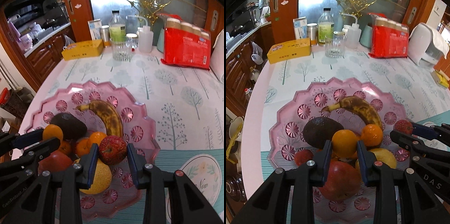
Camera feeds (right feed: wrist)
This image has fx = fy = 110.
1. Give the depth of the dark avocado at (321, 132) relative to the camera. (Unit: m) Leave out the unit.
0.169
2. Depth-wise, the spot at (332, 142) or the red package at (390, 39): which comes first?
spot at (332, 142)
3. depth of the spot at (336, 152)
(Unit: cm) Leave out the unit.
11.9
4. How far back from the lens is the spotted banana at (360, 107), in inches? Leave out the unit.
8.1
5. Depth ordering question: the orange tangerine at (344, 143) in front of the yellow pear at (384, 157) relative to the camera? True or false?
true
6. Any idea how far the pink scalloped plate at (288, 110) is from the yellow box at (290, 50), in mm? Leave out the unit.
297
